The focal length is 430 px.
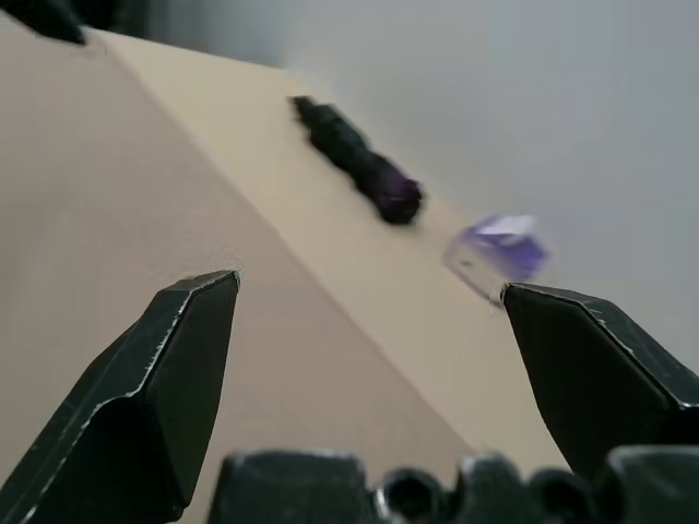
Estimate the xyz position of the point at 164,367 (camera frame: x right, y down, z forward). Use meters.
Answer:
(-0.027, 0.015, 0.062)

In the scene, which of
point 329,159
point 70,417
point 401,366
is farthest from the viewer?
point 329,159

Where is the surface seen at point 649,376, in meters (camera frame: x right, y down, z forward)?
(0.042, 0.016, 0.061)

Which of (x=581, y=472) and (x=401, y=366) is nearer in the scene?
(x=581, y=472)

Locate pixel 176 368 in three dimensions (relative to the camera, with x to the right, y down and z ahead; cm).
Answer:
(-2.7, 1.6, 6.6)

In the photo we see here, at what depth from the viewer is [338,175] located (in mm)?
566

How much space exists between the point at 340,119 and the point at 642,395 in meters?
0.586

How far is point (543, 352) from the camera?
0.280ft

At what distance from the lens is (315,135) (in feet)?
1.921

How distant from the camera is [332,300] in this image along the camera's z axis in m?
0.354

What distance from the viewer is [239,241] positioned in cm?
36.2

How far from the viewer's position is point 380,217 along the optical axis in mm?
542

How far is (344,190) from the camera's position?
546 millimetres

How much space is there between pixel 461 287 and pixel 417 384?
8.68 inches

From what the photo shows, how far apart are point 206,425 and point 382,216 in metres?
0.476

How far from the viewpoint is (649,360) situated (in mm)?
63

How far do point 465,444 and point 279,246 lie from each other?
0.699 ft

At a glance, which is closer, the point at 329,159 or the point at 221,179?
the point at 221,179

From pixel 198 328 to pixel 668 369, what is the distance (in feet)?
0.240

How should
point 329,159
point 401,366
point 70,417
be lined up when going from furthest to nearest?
point 329,159 → point 401,366 → point 70,417

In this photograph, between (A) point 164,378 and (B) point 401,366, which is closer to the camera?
(A) point 164,378

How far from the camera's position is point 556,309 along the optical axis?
0.082 m

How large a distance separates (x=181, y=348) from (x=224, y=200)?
1.061 feet
